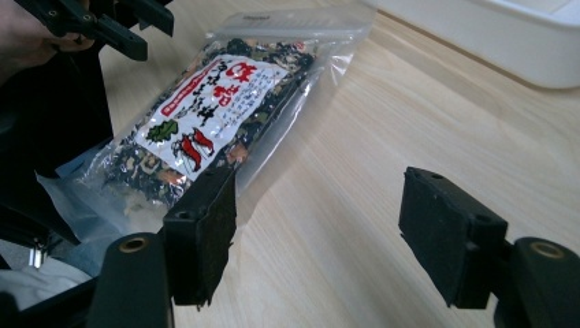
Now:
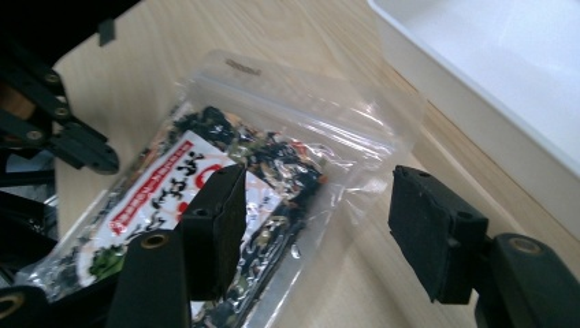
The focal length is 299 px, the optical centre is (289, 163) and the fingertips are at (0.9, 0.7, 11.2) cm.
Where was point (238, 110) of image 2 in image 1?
[254, 38]
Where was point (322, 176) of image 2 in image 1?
[315, 57]
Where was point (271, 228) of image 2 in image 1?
[282, 84]
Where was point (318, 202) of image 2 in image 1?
[313, 66]
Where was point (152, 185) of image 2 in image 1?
[193, 84]
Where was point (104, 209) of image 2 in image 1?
[155, 104]
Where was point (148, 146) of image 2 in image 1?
[187, 69]
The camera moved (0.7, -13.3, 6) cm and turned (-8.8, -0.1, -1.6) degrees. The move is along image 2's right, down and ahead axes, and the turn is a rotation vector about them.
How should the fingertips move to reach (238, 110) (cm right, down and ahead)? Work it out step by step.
In image 1: (254, 38)
Lens distortion: small
With the camera's turn undone = (254, 38) rotated by (8.8, 0.1, 1.6) degrees = (256, -21)
Disparity in y = -21 - 110 = -131 px
Pixels from centre = -21 - 163 = -184 px
Depth = (focal length · move down - pixels from centre · move ahead) / disparity = (299 · (-13.3) - (-184) · 6) / (-131) = (-3976.7 - (-1104)) / (-131) = -2872.7 / (-131) = 21.9 cm
Right of the camera = (x - centre x) · depth / focal length = (238 - 289) · 21.9 / 299 = -3.7 cm
Down from the camera = (y - centre y) · depth / focal length = (110 - 163) · 21.9 / 299 = -3.9 cm
Offset = (right, down, depth) - fingertips = (-3.7, -3.9, 21.9) - (0.9, 0.7, 11.2) = (-4.6, -4.6, 10.7) cm
Is that point where the fingertips would close? no
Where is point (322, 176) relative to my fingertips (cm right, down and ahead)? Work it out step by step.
In image 1: (315, 57)
Lens distortion: small
With the camera's turn undone = (315, 57) rotated by (8.8, 0.1, 1.6) degrees = (321, 3)
Disparity in y = 3 - 176 = -173 px
Pixels from centre = 3 - 163 = -160 px
Depth = (focal length · move down - pixels from centre · move ahead) / disparity = (299 · (-13.3) - (-160) · 6) / (-173) = (-3976.7 - (-960)) / (-173) = -3016.7 / (-173) = 17.4 cm
Right of the camera = (x - centre x) · depth / focal length = (322 - 289) · 17.4 / 299 = 1.9 cm
Down from the camera = (y - centre y) · depth / focal length = (176 - 163) · 17.4 / 299 = 0.8 cm
Offset = (right, down, depth) - fingertips = (1.9, 0.8, 17.4) - (0.9, 0.7, 11.2) = (1.0, 0.1, 6.2) cm
Is that point where the fingertips would close? no
